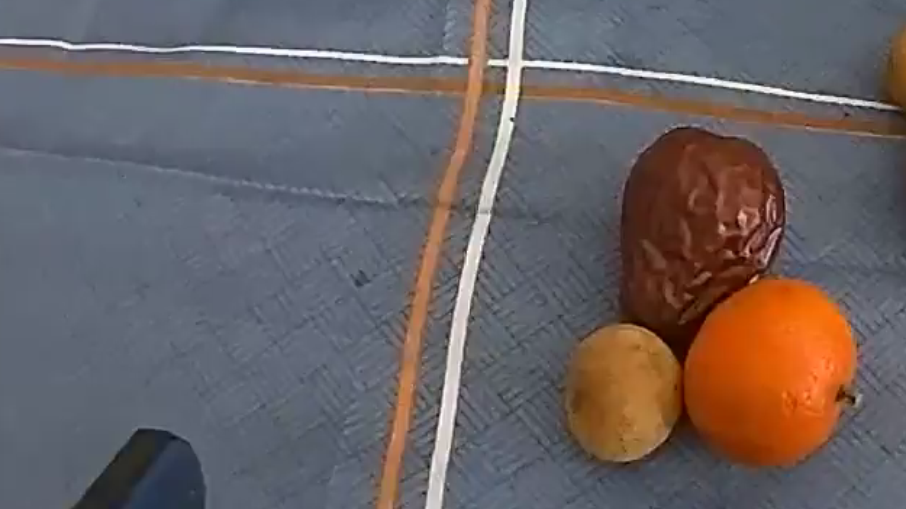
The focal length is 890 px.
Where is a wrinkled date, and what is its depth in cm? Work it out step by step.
Position in the image: (699, 225)
Edge pixels: (627, 322), (752, 144)
Size in the image = √((752 - 627)² + (322 - 144)²) = 218 px
Real size ≈ 4.3 cm
Distance from the camera = focal length · real size / size in the image = 890 · 4.3 / 218 = 17.6 cm
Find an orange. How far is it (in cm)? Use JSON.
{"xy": [769, 370], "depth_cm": 15.1}
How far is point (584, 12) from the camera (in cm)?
22.7
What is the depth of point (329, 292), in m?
0.19
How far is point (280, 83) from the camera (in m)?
0.22
